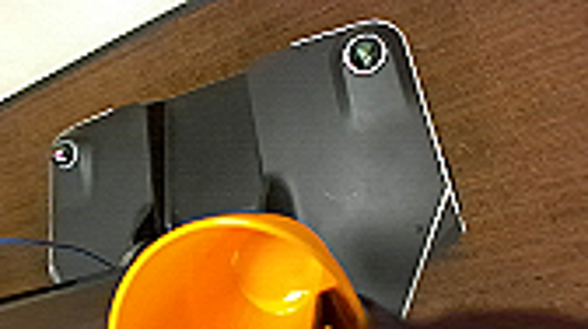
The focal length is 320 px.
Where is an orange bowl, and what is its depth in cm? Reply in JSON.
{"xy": [236, 281], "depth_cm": 17.7}
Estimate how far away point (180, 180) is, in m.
0.53
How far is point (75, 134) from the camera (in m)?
0.58
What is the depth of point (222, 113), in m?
0.53
